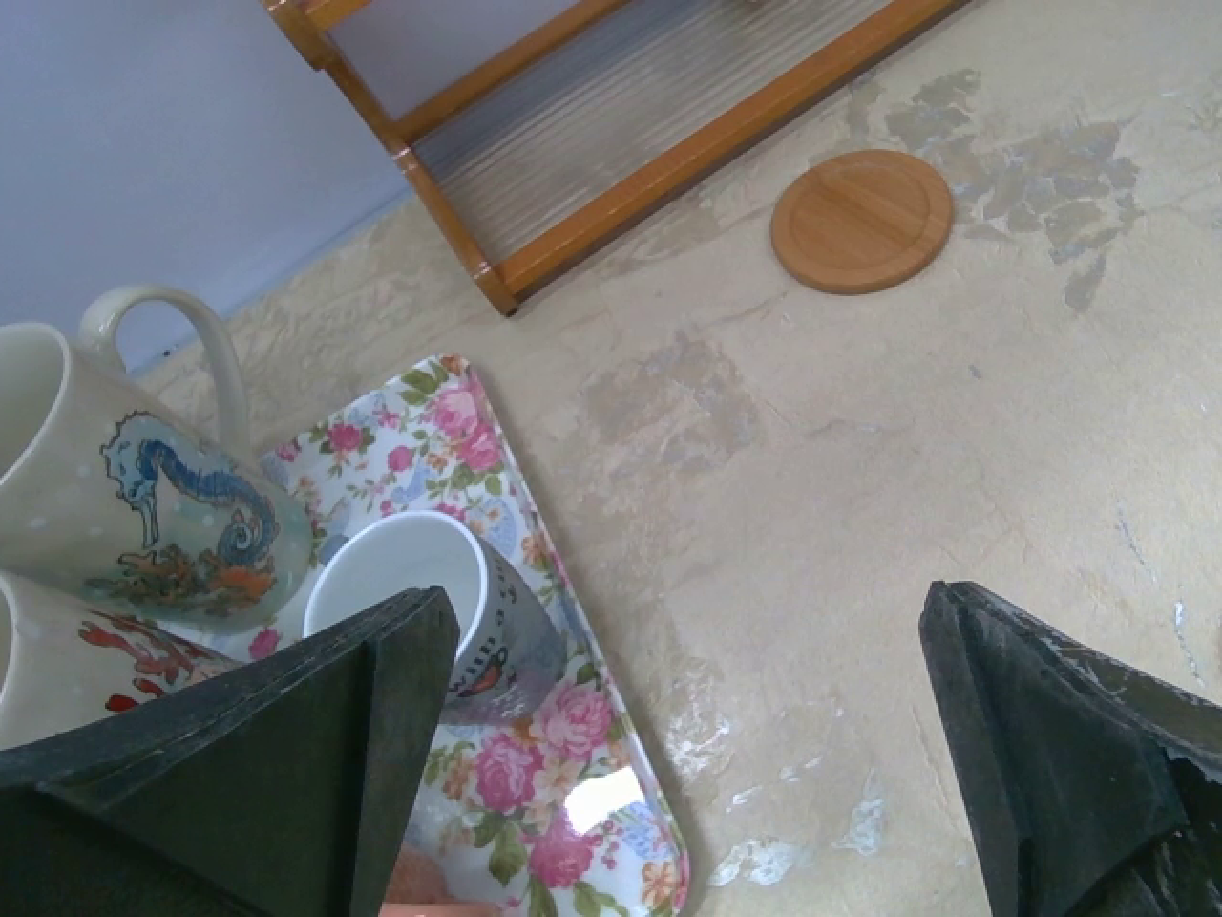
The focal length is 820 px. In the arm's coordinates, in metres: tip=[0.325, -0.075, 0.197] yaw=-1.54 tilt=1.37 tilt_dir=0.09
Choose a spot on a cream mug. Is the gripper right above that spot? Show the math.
Cream mug: at (77, 491)
Where the gripper would land: (842, 777)
Offset right in the picture ≈ -0.248 m
Offset up in the picture ≈ 0.086 m
Picture right, in the arm's axes = (cos(yaw), sin(yaw)) = (cos(-1.54), sin(-1.54)) = (0.031, -1.000)
Picture up, in the arm's axes = (-sin(yaw), cos(yaw)) = (1.000, 0.031)
Move = offset right * picture right + offset up * picture up = -0.248 * (0.031, -1.000) + 0.086 * (1.000, 0.031) = (0.078, 0.251) m
Target = tip + move = (0.325, -0.075) + (0.078, 0.251) = (0.403, 0.176) m
Length of the move = sqrt(0.078^2 + 0.251^2) = 0.263 m
Lined up (within 0.02 m)? 0.263 >= 0.02, so no
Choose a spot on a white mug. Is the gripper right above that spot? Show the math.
White mug: at (415, 553)
Where the gripper would land: (842, 777)
Offset right in the picture ≈ -0.135 m
Offset up in the picture ≈ 0.067 m
Picture right, in the arm's axes = (cos(yaw), sin(yaw)) = (cos(-1.54), sin(-1.54)) = (0.031, -1.000)
Picture up, in the arm's axes = (-sin(yaw), cos(yaw)) = (1.000, 0.031)
Move = offset right * picture right + offset up * picture up = -0.135 * (0.031, -1.000) + 0.067 * (1.000, 0.031) = (0.063, 0.137) m
Target = tip + move = (0.325, -0.075) + (0.063, 0.137) = (0.388, 0.062) m
Length of the move = sqrt(0.063^2 + 0.137^2) = 0.151 m
Lined up (within 0.02 m)? 0.151 >= 0.02, so no
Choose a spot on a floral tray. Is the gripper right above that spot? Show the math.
Floral tray: at (545, 830)
Where the gripper would land: (842, 777)
Offset right in the picture ≈ -0.115 m
Offset up in the picture ≈ -0.014 m
Picture right, in the arm's axes = (cos(yaw), sin(yaw)) = (cos(-1.54), sin(-1.54)) = (0.031, -1.000)
Picture up, in the arm's axes = (-sin(yaw), cos(yaw)) = (1.000, 0.031)
Move = offset right * picture right + offset up * picture up = -0.115 * (0.031, -1.000) + (-0.014) * (1.000, 0.031) = (-0.018, 0.115) m
Target = tip + move = (0.325, -0.075) + (-0.018, 0.115) = (0.307, 0.040) m
Length of the move = sqrt((-0.018)^2 + 0.115^2) = 0.116 m
Lined up (within 0.02 m)? 0.116 >= 0.02, so no
